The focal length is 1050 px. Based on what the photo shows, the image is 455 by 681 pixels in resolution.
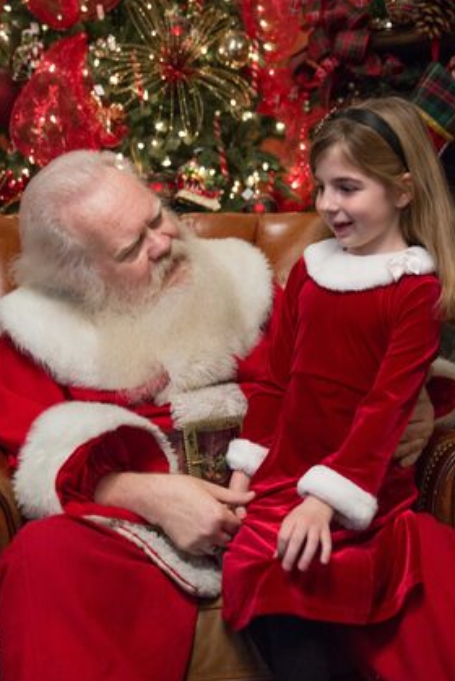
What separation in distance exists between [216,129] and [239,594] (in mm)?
2093

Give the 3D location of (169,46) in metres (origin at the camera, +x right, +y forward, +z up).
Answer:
(-0.18, 3.32, 0.91)

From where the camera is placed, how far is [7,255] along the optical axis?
7.59 ft

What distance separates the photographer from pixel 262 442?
186 centimetres

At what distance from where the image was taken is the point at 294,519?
156 cm

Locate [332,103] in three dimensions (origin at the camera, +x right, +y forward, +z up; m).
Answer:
(0.33, 3.39, 0.75)

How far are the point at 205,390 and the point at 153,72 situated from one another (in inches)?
64.6

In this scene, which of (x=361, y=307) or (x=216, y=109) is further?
(x=216, y=109)

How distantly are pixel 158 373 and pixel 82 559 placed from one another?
1.54 feet

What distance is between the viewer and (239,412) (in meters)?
2.01

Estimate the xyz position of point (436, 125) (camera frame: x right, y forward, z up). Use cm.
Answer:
(58, 296, 59)

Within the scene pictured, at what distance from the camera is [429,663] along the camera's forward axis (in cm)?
160

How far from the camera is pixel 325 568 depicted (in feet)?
5.15

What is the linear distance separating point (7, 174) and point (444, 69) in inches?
54.3

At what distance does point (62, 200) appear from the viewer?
77.2 inches

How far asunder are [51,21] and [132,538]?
6.58 feet

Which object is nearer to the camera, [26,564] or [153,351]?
[26,564]

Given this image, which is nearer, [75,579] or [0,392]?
[75,579]

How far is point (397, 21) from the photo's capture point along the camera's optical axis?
3118mm

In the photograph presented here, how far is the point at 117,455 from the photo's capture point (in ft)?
6.09

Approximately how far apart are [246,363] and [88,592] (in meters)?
0.65

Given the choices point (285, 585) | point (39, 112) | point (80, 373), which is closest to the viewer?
point (285, 585)

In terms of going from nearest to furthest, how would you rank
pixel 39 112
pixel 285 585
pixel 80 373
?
pixel 285 585 → pixel 80 373 → pixel 39 112
